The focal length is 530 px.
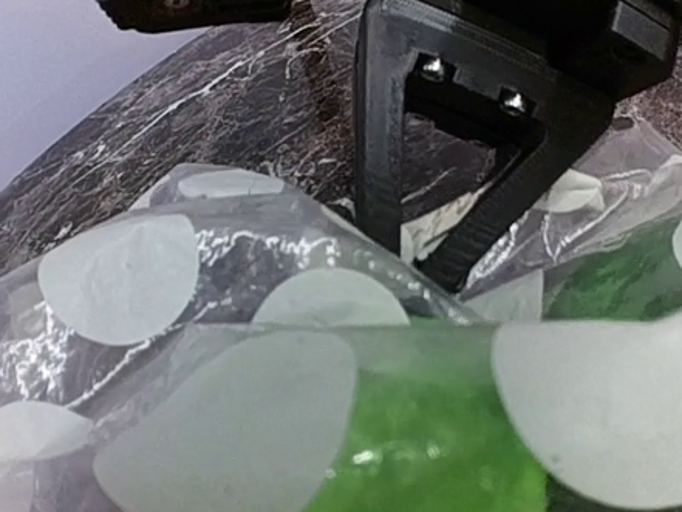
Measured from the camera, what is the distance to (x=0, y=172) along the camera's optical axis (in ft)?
1.435

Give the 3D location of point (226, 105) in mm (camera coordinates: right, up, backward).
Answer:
(-84, 111, -375)

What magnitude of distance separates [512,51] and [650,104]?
0.606 feet

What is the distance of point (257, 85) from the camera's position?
388 millimetres

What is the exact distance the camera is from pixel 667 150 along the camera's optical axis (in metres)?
0.216

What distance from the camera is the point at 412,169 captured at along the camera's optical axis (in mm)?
252

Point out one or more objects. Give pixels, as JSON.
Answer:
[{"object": "zip-top bag", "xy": [235, 435]}]

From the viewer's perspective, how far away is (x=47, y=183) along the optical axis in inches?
15.06

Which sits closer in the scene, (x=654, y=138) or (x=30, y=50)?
(x=654, y=138)

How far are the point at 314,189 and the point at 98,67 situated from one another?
1.262 ft

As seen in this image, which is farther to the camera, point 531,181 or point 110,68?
point 110,68

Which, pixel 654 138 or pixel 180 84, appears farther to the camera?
pixel 180 84

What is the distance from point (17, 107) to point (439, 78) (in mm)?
473

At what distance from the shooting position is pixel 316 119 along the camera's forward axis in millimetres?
317

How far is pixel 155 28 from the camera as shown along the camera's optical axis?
0.142 metres

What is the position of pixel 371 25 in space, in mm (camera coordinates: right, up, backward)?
(7, 54, -117)

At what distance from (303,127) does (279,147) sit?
0.023m

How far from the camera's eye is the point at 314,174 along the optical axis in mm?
272
